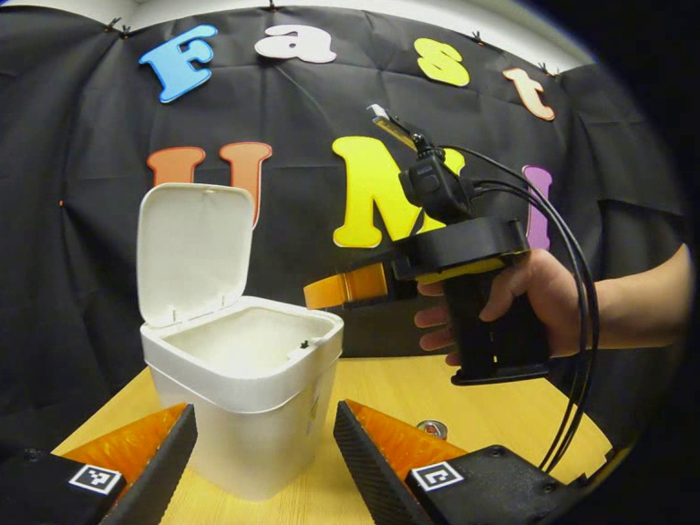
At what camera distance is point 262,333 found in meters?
0.39

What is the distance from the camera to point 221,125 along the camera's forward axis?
588mm

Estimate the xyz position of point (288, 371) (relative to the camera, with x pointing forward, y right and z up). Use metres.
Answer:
(0.213, -0.046, -0.098)

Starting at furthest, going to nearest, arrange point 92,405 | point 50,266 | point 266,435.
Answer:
point 92,405
point 50,266
point 266,435

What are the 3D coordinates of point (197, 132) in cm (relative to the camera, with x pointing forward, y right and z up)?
(57.5, -34.0, 37.3)

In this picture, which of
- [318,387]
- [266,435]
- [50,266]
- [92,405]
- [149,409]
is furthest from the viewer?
[92,405]

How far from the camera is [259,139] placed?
60.8 centimetres

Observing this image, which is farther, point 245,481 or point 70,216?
point 70,216

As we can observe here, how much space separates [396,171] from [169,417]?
67.7 cm

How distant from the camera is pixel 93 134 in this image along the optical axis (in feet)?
1.54

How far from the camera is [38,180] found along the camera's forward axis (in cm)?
37.3

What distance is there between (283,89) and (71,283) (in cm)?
79.5

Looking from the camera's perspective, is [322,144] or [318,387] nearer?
[318,387]

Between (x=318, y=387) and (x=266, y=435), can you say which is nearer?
(x=266, y=435)

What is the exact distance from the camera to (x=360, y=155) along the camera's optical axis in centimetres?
64.3

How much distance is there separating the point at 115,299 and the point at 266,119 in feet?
2.13

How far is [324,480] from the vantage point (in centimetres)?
30.7

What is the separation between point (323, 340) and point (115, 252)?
59.8 centimetres

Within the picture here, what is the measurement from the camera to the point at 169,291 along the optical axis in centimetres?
26.7

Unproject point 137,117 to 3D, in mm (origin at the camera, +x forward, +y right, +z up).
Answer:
(523, -506, 462)

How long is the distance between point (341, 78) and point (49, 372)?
3.818 feet

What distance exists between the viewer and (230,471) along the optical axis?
8.74 inches

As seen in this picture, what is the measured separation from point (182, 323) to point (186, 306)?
24mm
